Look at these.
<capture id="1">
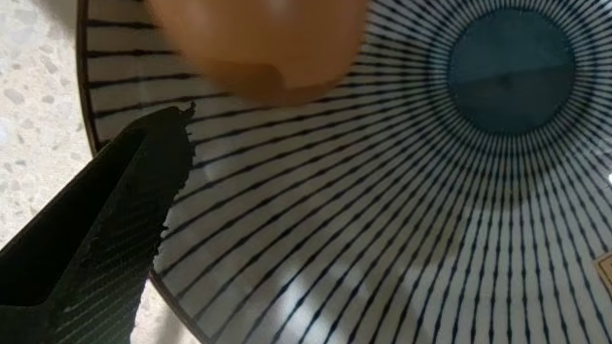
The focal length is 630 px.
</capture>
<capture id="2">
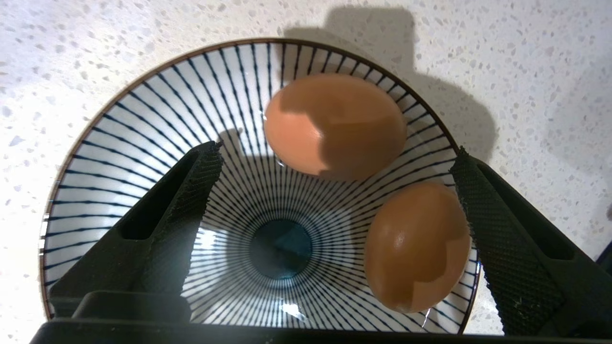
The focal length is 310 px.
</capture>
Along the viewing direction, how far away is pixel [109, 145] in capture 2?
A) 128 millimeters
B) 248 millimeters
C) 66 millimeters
A

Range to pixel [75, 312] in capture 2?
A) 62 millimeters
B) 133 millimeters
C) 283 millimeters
A

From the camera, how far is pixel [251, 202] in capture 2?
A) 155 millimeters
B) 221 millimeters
A

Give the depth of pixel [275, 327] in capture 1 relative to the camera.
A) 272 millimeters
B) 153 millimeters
B

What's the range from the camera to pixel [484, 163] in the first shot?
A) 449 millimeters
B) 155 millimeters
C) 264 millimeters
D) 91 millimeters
B

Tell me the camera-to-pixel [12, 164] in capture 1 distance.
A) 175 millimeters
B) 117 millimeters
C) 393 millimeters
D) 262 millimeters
A

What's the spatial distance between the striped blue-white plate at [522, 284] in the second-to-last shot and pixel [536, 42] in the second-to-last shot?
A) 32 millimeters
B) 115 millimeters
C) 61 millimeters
C

